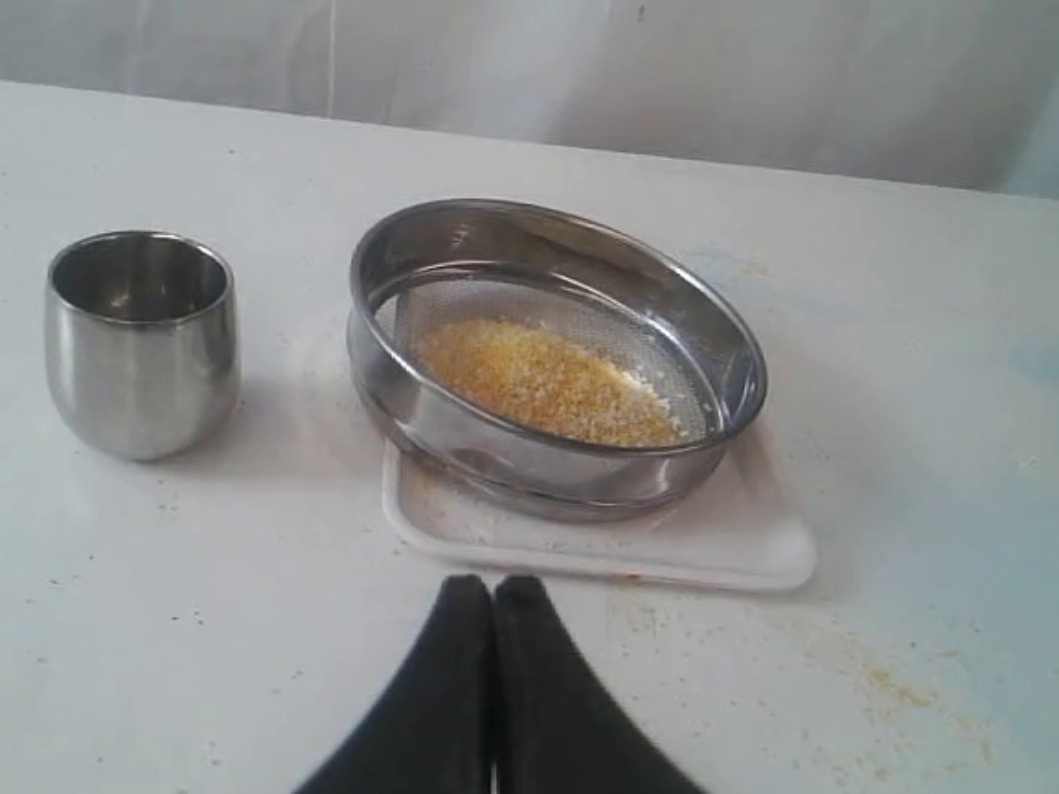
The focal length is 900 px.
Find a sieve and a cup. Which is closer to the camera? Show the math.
Sieve: pixel (442, 261), depth: about 50.1 cm
Cup: pixel (136, 375), depth: about 34.0 cm
Compare the depths: 34.0 < 50.1
Closer: cup
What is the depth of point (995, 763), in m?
0.34
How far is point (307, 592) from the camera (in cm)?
34.4
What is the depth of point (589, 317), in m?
0.51
